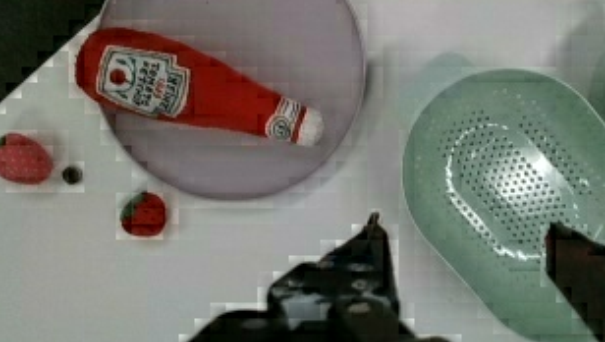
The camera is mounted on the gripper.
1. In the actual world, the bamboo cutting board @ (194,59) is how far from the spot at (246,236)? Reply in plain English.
I don't see any bamboo cutting board in this image.
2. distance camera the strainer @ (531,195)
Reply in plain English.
Approximately 54.8 cm.
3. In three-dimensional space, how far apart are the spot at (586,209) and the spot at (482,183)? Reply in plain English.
Best guess: 9.5 cm.
